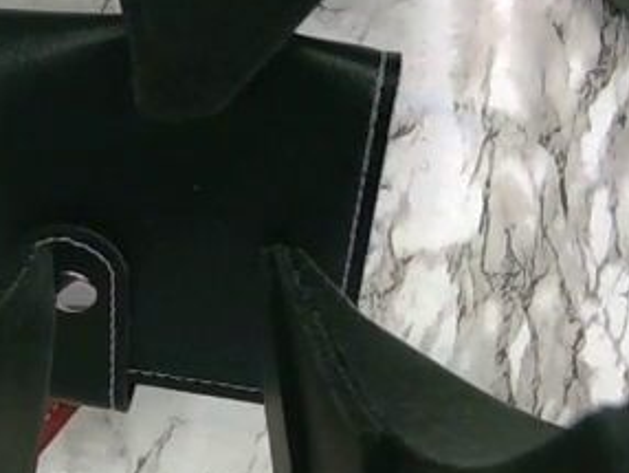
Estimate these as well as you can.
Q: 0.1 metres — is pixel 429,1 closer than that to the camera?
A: No.
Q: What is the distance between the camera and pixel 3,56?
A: Looks like 0.134 metres.
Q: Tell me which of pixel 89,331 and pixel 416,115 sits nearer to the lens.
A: The nearer one is pixel 89,331.
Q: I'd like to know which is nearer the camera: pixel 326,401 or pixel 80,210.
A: Pixel 326,401 is the nearer one.
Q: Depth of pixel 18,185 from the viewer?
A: Maybe 0.145 metres.
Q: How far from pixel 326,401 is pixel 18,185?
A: Approximately 0.082 metres.
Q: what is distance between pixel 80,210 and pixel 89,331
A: 0.025 metres or so.
